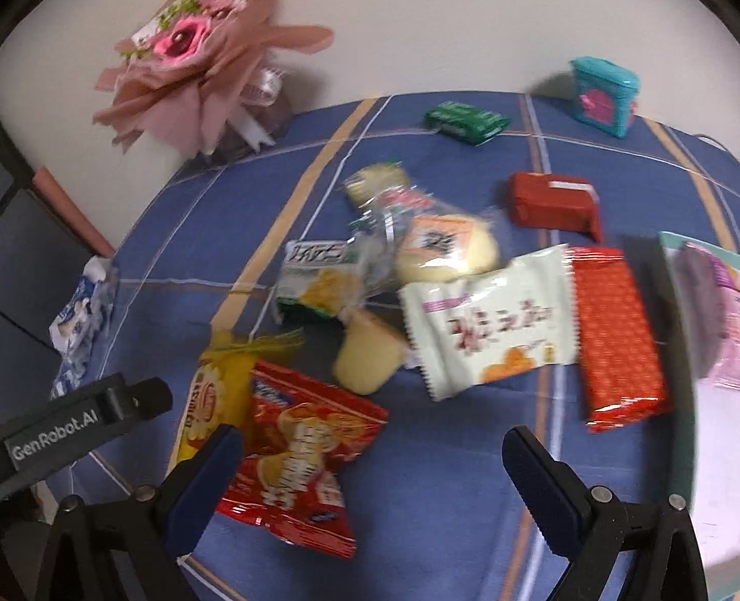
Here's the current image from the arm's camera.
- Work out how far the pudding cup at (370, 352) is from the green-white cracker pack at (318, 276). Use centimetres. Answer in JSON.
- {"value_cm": 6.8}
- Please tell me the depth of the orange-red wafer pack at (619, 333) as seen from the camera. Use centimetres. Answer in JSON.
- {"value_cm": 13.8}
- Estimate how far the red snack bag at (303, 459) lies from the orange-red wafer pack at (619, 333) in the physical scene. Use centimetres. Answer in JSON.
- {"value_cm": 18.3}
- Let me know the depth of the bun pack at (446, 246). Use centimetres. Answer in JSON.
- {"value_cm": 15.5}
